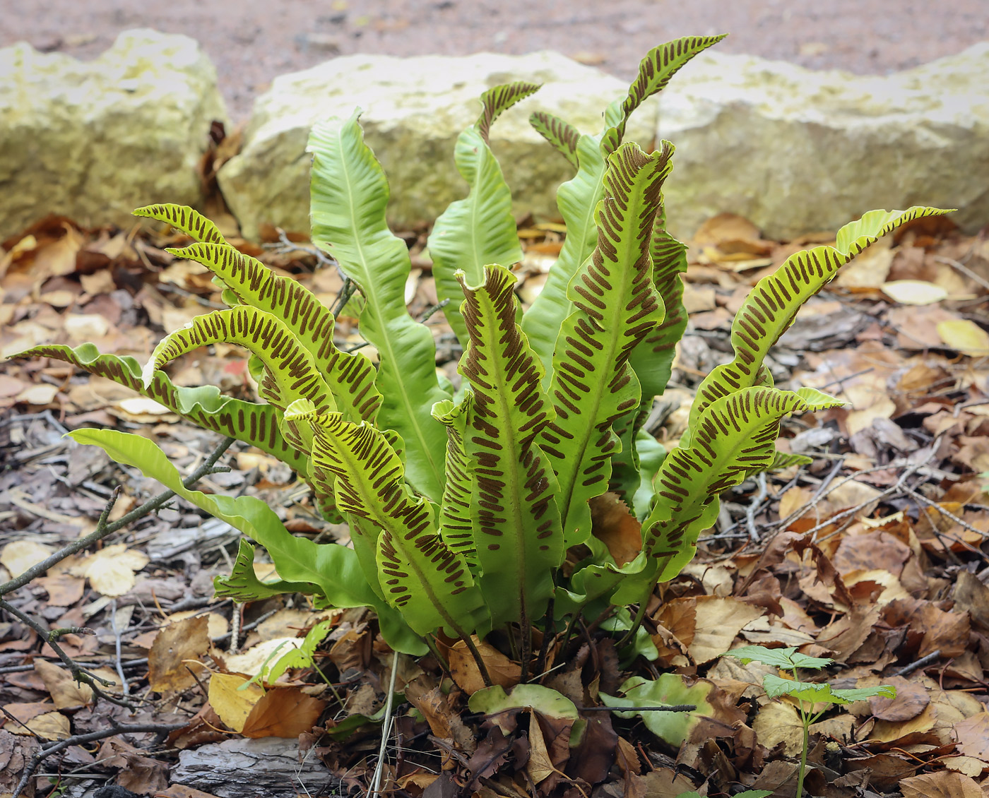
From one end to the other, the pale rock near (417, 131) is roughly 53 cm.
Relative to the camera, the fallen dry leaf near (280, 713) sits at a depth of 77 cm.
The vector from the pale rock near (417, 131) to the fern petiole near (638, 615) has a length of 82 cm.
